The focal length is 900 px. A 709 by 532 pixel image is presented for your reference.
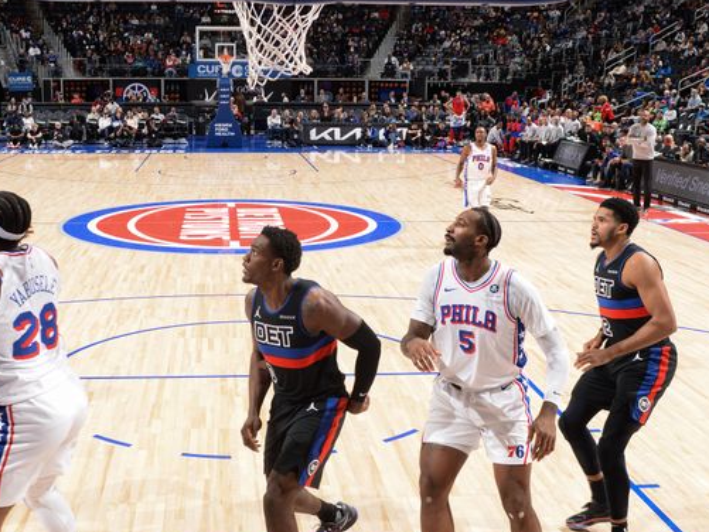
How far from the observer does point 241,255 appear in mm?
11588

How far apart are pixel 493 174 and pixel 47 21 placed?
26515 mm

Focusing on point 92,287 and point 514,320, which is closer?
point 514,320

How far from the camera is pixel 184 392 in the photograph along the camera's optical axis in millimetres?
6747

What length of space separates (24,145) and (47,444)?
25.0 metres

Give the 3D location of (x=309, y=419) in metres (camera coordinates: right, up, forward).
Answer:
(-0.20, -0.66, 3.86)

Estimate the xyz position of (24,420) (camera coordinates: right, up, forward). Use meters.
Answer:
(-1.25, -0.59, 3.30)

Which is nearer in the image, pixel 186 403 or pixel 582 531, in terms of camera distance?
pixel 582 531

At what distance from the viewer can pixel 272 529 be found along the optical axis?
371 centimetres

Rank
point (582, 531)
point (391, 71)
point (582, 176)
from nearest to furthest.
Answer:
point (582, 531) → point (582, 176) → point (391, 71)

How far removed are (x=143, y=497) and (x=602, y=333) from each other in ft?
8.80

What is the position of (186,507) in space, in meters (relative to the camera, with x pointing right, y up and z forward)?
(-0.95, -1.36, 4.97)

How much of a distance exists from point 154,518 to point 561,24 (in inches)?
1299

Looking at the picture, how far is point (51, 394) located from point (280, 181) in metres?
15.5

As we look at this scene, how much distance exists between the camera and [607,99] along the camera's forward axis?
87.6ft

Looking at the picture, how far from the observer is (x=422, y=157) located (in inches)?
983

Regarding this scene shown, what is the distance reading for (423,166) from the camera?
22768mm

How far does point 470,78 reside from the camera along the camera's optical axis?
32.7m

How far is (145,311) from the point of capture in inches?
352

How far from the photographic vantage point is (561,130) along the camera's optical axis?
22.9 meters

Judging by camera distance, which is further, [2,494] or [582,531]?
[582,531]

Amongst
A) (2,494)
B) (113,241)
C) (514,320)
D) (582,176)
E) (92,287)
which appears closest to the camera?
(2,494)

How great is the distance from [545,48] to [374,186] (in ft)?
56.2
